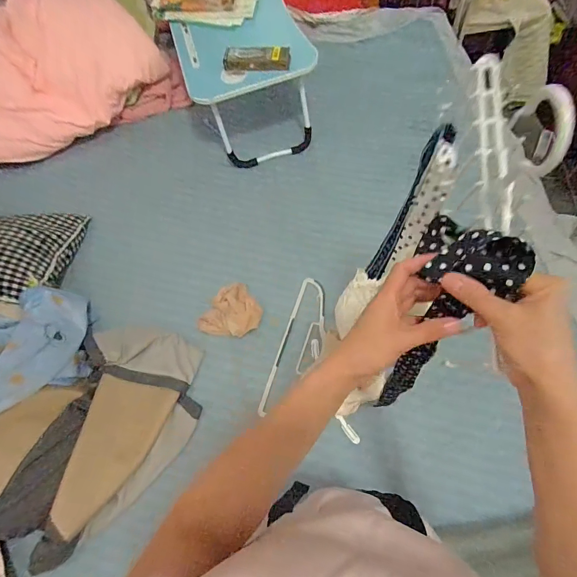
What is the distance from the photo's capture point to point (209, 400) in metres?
0.892

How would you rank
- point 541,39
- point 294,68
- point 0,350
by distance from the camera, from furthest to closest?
point 541,39
point 294,68
point 0,350

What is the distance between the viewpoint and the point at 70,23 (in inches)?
52.44

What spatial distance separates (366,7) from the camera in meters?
1.551

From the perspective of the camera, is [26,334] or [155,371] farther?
[155,371]

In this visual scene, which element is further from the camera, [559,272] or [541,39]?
[541,39]

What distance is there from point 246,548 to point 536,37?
2.196 metres

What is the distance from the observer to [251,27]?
1179mm

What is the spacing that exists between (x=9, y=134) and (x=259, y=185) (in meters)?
0.842

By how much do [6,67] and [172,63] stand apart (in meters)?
0.534

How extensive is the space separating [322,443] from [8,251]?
3.136 feet

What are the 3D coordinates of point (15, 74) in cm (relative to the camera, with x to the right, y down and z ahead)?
(-90.1, -69.4, 127.4)

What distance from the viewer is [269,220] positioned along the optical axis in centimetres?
122.2

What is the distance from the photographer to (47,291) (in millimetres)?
964

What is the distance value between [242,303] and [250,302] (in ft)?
0.076

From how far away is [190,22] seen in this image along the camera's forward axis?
4.040ft

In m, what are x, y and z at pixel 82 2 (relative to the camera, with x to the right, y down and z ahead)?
(-0.711, -0.970, 1.355)

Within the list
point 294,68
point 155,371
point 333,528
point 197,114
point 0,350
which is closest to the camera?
point 333,528

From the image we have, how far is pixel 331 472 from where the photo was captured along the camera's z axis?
0.772 m

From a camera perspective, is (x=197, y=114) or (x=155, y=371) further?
(x=197, y=114)

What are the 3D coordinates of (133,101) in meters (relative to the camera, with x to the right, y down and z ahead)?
(-0.561, -0.663, 1.379)

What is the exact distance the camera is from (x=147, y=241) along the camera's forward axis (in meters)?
1.187

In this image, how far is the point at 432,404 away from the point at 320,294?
1.355 ft
